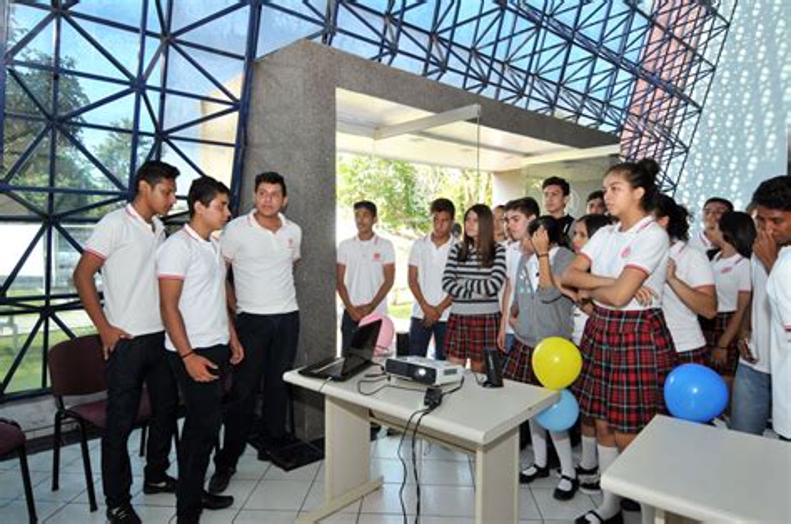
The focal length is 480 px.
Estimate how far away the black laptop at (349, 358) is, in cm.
224.0
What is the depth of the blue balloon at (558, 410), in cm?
215.6
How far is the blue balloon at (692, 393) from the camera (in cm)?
184.3
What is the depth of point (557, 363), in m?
2.068
